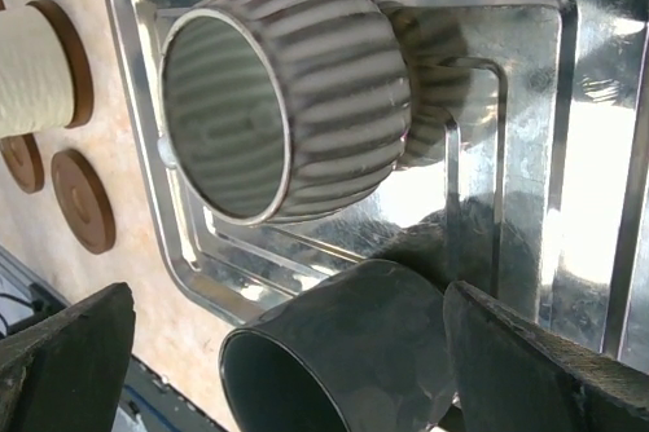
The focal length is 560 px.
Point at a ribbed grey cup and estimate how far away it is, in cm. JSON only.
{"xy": [285, 80], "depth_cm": 18.3}
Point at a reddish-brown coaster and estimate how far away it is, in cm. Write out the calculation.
Pixel: (45, 5)
Endpoints: (48, 0), (87, 122)
Apparent size = √((87 − 48)² + (122 − 0)²) = 128 px
Actual size ≈ 10.2 cm
Depth = focal length × actual size ÷ apparent size = 560 × 10.2 ÷ 128 = 44.6 cm
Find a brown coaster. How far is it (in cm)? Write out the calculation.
Pixel: (79, 190)
Endpoints: (64, 152), (103, 252)
Apparent size = √((103 − 64)² + (252 − 152)²) = 107 px
Actual size ≈ 10.4 cm
Depth = focal length × actual size ÷ apparent size = 560 × 10.4 ÷ 107 = 54.4 cm
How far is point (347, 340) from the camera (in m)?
0.23
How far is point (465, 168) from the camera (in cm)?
23.5
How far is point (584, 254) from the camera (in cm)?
21.0
